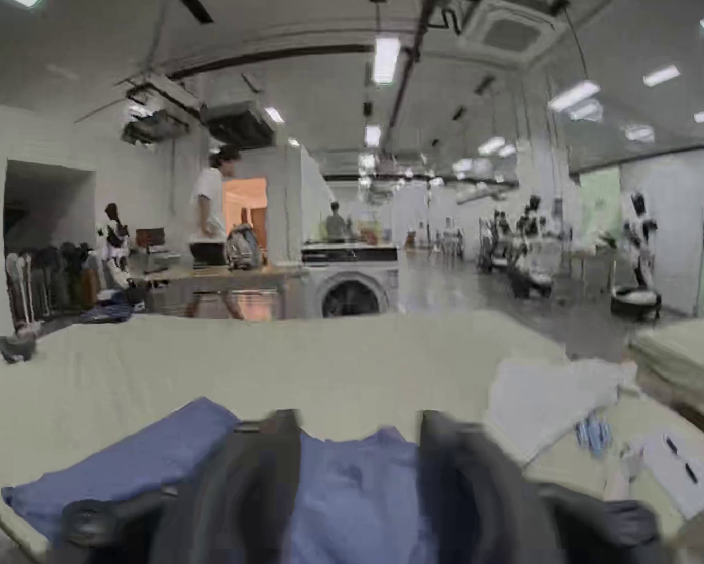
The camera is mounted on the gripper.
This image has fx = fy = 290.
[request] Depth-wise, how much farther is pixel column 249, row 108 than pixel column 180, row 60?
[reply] It's 1.16m deeper.
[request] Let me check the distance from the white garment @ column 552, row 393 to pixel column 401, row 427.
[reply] The distance is about 0.33m.
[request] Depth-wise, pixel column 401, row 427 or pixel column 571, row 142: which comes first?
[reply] Pixel column 401, row 427.
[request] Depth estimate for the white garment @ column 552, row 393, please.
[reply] 0.48m, roughly.
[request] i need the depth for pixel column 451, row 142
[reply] Depth: 7.53m.
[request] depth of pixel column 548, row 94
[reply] About 5.02m.
